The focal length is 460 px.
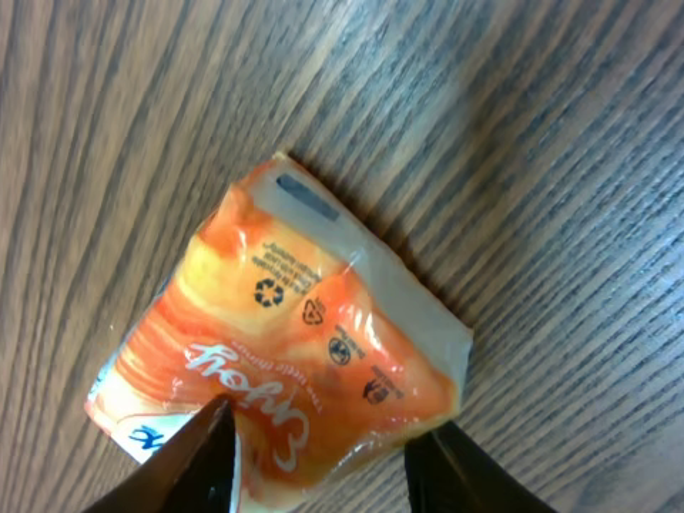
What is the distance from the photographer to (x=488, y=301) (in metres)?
0.096

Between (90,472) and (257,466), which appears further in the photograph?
(90,472)

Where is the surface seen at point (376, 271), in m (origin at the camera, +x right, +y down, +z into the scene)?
(0.006, 0.003, 0.086)

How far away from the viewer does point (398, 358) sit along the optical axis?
80mm

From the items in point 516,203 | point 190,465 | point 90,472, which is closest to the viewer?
point 190,465

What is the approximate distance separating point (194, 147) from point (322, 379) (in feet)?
0.188

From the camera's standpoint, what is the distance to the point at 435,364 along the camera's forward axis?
8.3cm

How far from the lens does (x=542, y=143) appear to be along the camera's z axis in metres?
0.082

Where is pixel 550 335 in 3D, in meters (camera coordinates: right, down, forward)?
(0.042, 0.016, 0.095)

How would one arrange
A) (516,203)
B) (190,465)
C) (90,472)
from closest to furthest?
(190,465)
(516,203)
(90,472)

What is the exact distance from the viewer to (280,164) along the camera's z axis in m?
0.091

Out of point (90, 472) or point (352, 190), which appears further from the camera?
point (90, 472)

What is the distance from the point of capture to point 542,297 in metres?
0.092

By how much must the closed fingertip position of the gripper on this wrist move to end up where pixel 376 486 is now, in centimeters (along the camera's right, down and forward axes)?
(1.5, 2.8, 3.1)

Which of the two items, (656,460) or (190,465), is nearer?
(190,465)

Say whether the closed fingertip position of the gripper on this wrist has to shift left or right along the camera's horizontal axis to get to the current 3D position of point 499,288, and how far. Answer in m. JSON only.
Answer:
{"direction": "right", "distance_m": 0.037}

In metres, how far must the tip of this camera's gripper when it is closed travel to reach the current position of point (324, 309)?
0.028

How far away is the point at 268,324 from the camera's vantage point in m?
0.086

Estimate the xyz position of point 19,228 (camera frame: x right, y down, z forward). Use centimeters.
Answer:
(-9.2, -0.8, 12.6)

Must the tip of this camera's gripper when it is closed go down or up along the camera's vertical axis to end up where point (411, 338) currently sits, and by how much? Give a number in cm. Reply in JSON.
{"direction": "up", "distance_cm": 2.0}

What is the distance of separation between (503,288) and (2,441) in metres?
0.197

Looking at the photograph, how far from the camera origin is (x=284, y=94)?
0.091 metres

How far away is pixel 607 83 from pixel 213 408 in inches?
3.44

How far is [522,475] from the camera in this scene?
0.363 feet

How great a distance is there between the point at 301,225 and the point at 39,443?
156mm

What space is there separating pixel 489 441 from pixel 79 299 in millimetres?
117
